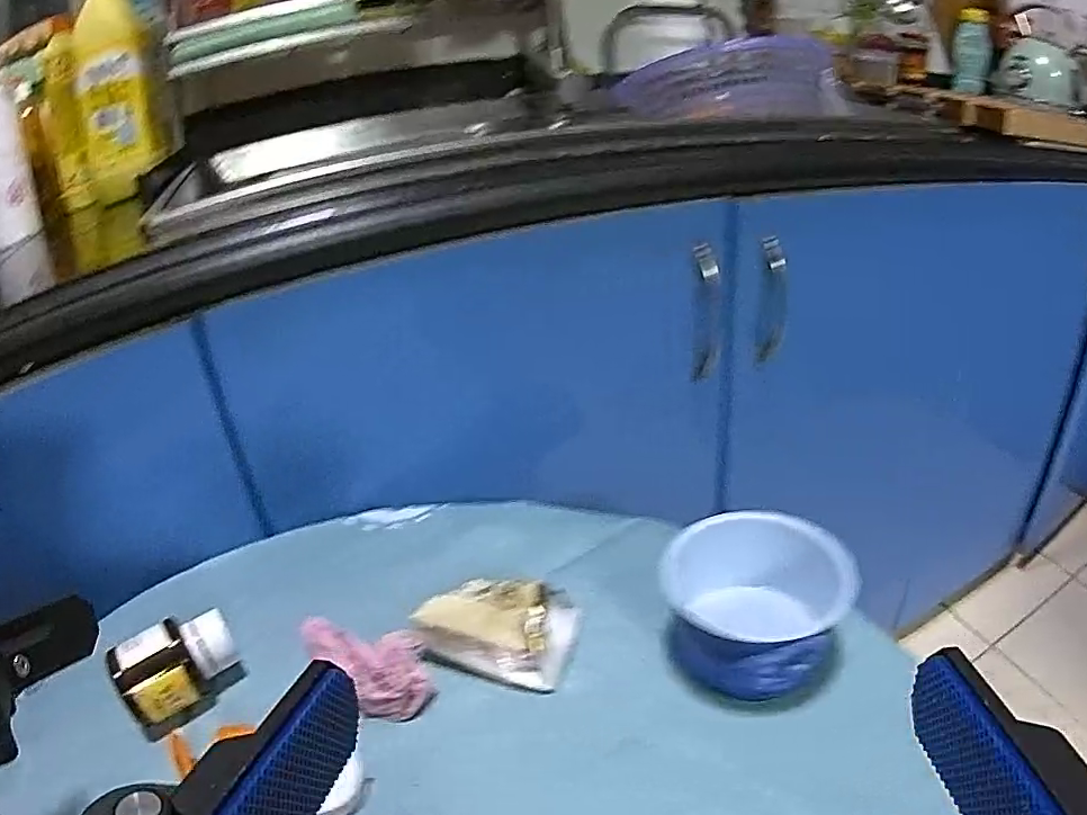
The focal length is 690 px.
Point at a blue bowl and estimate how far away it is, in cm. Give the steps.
Location: (762, 590)
Opposite edges: (664, 556), (831, 641)
Span in the image = sqrt((831 - 664)^2 + (641 - 556)^2) = 187 px
Real span ≈ 8.4 cm
Distance from the camera = focal length * real span / span in the image = 690 * 8.4 / 187 = 31.0 cm
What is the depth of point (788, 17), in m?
0.932
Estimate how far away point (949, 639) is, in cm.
107.5
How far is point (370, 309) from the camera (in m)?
0.388
